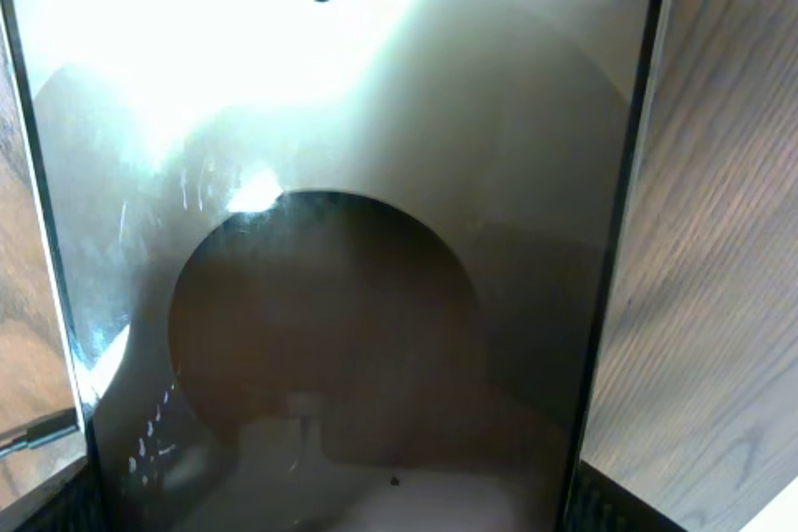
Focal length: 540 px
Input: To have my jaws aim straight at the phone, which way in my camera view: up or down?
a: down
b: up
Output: b
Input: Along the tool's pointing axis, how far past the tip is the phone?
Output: 0.6 cm
